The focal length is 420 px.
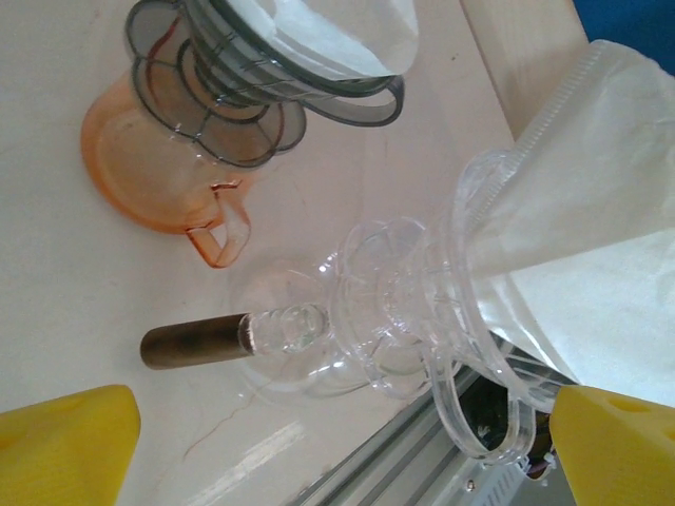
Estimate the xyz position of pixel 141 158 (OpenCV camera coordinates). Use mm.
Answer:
(-124, -59, 261)

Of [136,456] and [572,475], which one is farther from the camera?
[136,456]

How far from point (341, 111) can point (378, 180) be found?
0.201 metres

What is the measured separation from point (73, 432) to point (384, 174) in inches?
14.74

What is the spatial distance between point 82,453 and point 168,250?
199 mm

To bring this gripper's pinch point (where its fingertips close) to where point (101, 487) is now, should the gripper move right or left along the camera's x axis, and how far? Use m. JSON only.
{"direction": "left", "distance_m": 0.049}

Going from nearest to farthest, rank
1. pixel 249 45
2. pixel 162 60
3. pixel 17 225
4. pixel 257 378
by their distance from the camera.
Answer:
pixel 249 45
pixel 162 60
pixel 17 225
pixel 257 378

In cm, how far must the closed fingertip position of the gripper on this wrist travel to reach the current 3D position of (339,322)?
10.4

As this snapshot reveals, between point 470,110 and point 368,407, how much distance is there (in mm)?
434

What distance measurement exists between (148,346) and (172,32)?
0.506ft

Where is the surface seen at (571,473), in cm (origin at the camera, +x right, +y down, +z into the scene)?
(4.9, 4.7, 8.7)

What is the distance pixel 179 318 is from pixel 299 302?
0.090 metres

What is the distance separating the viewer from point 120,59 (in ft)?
0.898

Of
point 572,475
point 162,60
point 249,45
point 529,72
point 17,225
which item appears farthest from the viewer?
point 529,72

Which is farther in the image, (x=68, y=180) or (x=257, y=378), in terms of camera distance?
(x=257, y=378)

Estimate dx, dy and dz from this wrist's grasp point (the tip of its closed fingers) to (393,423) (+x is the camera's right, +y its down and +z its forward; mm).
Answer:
(45, 108, 251)

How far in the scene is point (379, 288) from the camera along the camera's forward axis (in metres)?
0.208

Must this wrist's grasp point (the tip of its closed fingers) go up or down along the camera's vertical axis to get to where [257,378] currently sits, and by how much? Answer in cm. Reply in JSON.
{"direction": "down", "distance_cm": 5.0}

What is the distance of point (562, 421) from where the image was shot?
0.294ft

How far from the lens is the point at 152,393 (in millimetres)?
235

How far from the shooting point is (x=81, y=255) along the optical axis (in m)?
0.231

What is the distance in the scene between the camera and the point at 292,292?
0.313 m

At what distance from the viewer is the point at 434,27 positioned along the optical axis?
568 millimetres

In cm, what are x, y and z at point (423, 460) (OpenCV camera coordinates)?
(7.4, 17.9, 35.5)

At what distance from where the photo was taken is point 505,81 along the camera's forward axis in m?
0.676

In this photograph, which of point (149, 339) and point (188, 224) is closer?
point (149, 339)

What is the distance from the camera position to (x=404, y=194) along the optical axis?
431 millimetres
